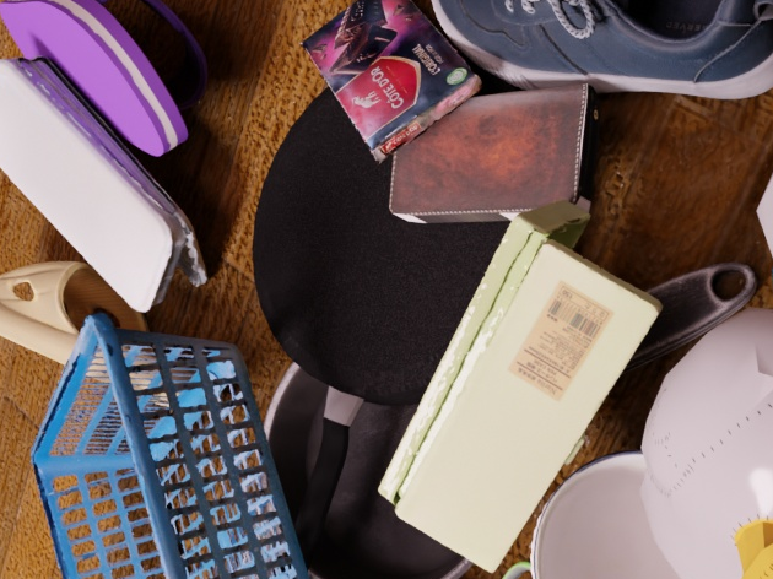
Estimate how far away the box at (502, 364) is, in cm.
60.9
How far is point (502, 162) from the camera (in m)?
0.630
